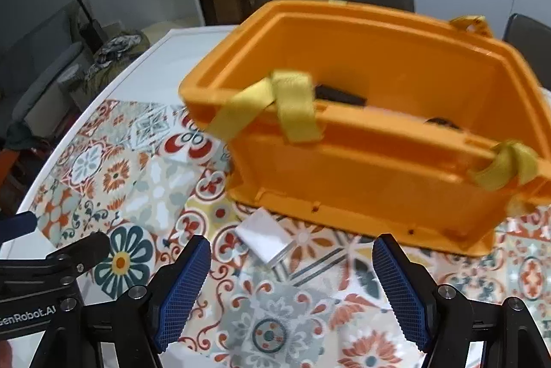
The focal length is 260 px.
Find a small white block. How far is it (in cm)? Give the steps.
Pixel: (264, 239)
Endpoints: (246, 218), (284, 256)
Span in the image = √((284 - 246)² + (256 - 218)²) = 54 px
Real span ≈ 5.0 cm
Depth = focal length · real span / span in the image = 260 · 5.0 / 54 = 24.1 cm
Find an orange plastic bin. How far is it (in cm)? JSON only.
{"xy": [373, 166], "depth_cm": 16.1}
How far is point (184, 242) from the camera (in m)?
0.253
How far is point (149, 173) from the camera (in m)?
0.313
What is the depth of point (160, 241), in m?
0.256
